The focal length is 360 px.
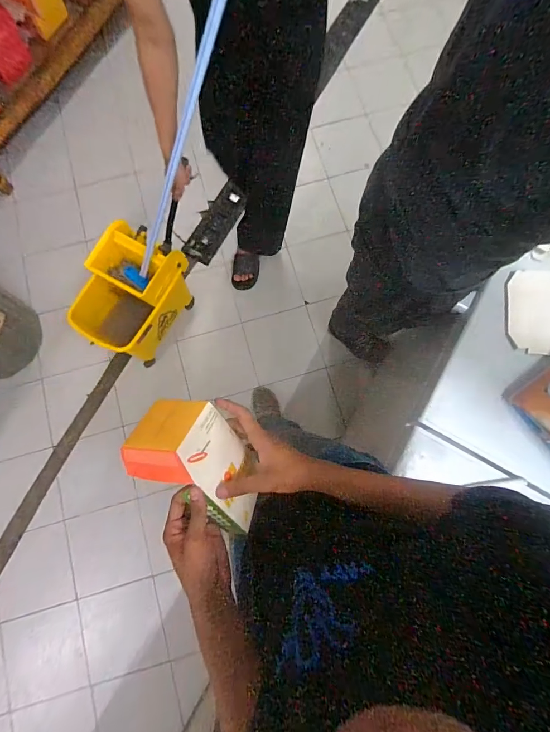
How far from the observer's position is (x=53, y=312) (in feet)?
5.200

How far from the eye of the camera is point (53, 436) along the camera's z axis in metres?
1.559

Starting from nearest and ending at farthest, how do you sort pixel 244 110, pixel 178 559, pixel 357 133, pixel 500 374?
pixel 178 559 → pixel 500 374 → pixel 244 110 → pixel 357 133

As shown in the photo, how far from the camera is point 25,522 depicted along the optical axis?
1.494 metres

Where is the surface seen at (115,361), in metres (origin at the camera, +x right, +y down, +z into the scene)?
(-0.691, -0.018, 1.575)

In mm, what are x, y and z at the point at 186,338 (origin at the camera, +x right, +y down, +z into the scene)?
(-391, -120, 1610)

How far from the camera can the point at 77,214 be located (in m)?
1.748

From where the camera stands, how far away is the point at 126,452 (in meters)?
0.462

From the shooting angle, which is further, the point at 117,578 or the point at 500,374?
the point at 117,578

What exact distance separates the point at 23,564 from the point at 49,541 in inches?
5.24

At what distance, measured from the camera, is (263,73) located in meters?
1.117

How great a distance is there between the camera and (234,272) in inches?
64.51

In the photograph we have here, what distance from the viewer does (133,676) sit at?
1.385 m

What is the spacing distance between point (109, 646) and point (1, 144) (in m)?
2.193

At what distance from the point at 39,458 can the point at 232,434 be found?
1413mm

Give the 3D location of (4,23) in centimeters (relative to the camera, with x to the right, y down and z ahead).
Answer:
(-108.6, -137.5, 146.0)

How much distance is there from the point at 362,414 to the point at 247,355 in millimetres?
549

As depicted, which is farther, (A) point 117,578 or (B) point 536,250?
(A) point 117,578

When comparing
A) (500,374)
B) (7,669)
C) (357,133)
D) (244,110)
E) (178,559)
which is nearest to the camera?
(178,559)

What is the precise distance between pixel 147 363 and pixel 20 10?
151.7 centimetres

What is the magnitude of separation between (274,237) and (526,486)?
4.084 ft

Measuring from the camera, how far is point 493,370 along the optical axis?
2.516ft

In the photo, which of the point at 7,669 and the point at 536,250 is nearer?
the point at 536,250
